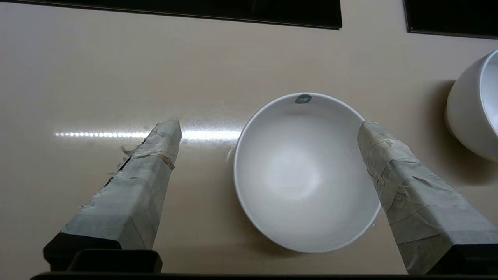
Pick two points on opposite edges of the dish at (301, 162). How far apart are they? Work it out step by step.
Real span: about 11.5 cm
Edge pixels: (290, 94), (317, 253)
Span in pixels = sqrt((317 - 290)^2 + (253 - 94)^2) = 161 px
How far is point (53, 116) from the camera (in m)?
0.217
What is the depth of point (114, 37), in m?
0.238
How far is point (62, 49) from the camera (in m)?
0.228
